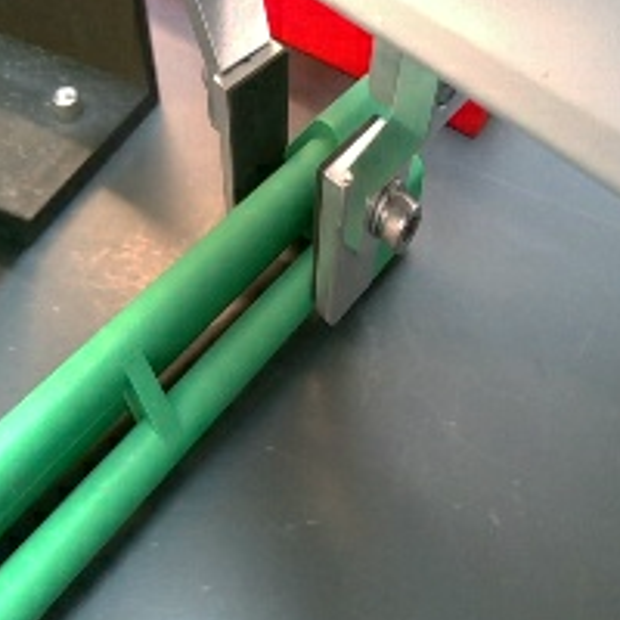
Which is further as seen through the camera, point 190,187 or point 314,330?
point 190,187

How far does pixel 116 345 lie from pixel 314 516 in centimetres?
5.9

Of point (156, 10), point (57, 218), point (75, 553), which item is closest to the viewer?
point (75, 553)

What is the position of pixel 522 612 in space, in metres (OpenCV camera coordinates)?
(0.049, 0.052, 0.112)

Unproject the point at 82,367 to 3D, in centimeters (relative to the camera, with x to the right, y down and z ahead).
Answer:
(-5.4, 1.0, 11.0)

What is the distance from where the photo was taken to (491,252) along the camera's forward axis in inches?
6.81

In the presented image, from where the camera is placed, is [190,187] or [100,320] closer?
[100,320]

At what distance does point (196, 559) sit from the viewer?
0.11 meters

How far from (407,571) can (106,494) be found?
0.07 meters

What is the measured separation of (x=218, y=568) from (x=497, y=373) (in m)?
0.09

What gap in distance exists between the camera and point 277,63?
14.3 cm

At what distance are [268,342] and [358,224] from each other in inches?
1.42

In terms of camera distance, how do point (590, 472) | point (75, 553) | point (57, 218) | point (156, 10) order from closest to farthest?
1. point (75, 553)
2. point (590, 472)
3. point (57, 218)
4. point (156, 10)

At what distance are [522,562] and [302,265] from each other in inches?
3.34

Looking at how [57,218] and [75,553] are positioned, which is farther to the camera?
[57,218]

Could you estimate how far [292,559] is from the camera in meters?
0.12

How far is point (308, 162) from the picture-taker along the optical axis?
0.15 m

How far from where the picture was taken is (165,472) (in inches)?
4.58

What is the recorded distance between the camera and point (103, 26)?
0.20m

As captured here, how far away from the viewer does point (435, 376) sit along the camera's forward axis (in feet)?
0.47

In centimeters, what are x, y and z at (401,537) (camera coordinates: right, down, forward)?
(2.2, 4.2, 11.9)

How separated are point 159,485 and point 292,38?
0.18m

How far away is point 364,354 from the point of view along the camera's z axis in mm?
148
